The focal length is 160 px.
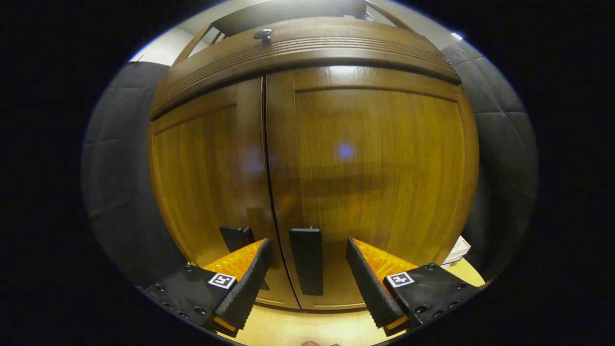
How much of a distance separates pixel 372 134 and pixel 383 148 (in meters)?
0.02

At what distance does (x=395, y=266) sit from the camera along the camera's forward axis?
0.08m

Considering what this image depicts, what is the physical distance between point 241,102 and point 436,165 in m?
0.24

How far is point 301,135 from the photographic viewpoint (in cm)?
14.7

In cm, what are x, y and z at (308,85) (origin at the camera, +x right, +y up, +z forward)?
(0.0, 10.7, 13.3)

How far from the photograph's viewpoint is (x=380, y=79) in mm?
119

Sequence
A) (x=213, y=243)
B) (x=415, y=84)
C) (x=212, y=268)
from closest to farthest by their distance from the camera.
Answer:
(x=212, y=268) < (x=415, y=84) < (x=213, y=243)

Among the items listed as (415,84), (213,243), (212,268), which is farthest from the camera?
(213,243)

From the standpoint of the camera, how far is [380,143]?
13.7 centimetres

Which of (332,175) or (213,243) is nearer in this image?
(332,175)

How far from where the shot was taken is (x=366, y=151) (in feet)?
0.46

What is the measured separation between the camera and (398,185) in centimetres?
14.3

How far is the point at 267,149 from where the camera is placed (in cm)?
15.4

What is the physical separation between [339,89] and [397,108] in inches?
2.51

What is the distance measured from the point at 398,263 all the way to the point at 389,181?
9.2cm

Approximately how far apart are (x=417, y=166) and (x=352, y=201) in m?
0.09

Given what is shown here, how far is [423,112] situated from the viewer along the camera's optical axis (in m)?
0.12

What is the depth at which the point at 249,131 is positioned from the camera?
152 millimetres

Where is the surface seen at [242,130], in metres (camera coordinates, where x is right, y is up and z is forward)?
(-0.073, 0.058, 0.153)

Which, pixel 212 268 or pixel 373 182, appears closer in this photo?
pixel 212 268

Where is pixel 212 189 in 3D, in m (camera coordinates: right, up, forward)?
(-0.127, -0.019, 0.175)

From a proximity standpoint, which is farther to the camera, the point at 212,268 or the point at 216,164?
the point at 216,164

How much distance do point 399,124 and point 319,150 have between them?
9.0cm
